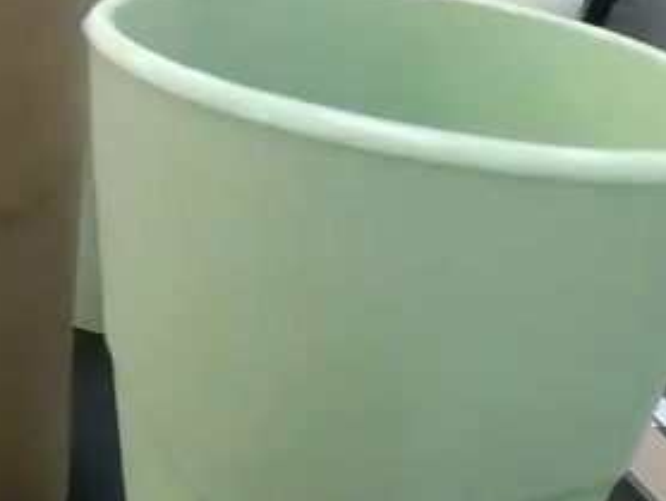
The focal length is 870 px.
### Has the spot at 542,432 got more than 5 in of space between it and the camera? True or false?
False.

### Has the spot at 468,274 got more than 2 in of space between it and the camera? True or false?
True.

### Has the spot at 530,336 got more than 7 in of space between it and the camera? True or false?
False.

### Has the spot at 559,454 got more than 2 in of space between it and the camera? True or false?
True.

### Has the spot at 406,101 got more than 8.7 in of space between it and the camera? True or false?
False.

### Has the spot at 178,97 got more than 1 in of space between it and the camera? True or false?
True.

